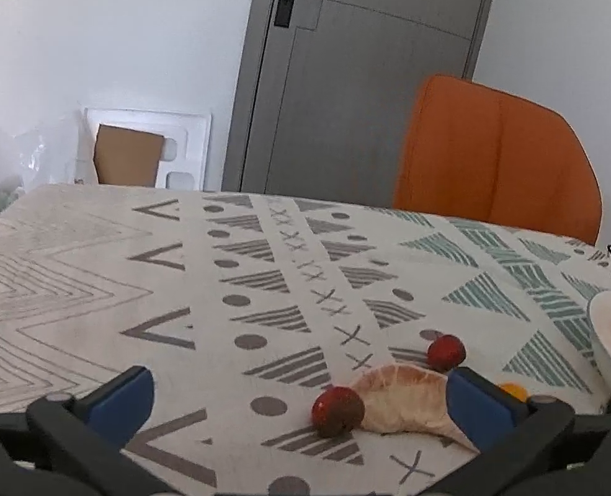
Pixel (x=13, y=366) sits 19.9 centimetres from the camera.
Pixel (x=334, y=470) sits 19.3 centimetres from the camera.
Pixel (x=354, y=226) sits 43.8 centimetres from the camera.
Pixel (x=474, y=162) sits 75.7 centimetres from the camera.
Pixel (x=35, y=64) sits 130.6 centimetres from the camera.
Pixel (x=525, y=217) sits 81.0 centimetres from the camera.
